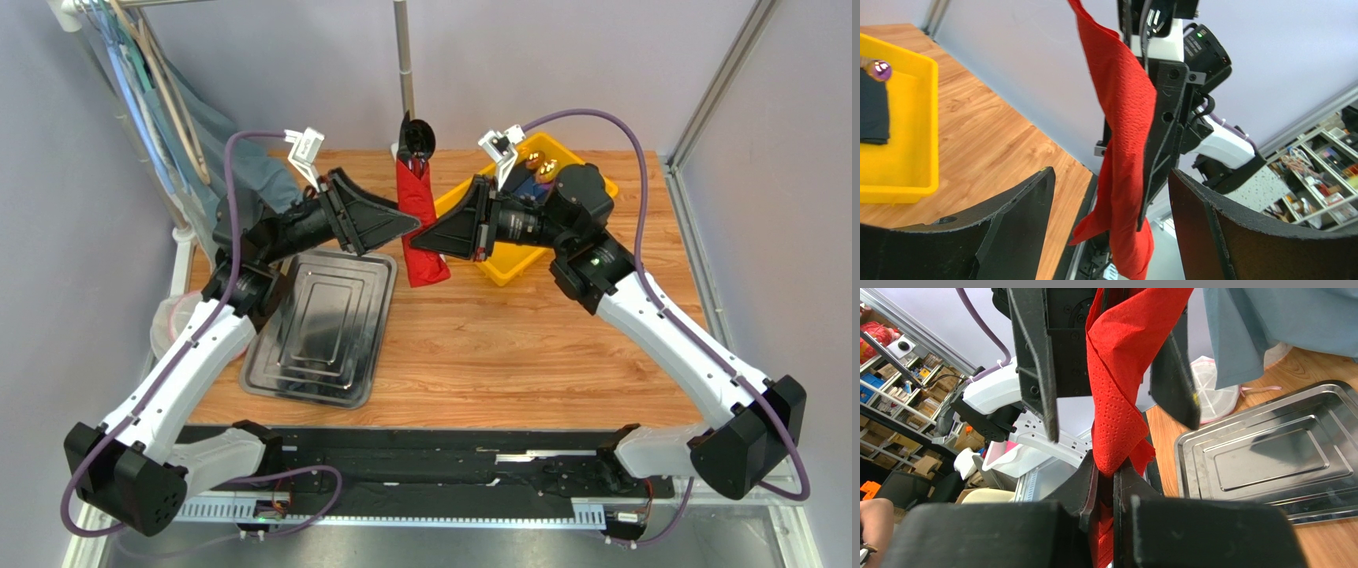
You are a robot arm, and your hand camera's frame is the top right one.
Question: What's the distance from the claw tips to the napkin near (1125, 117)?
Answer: About 3.6 cm straight-line.

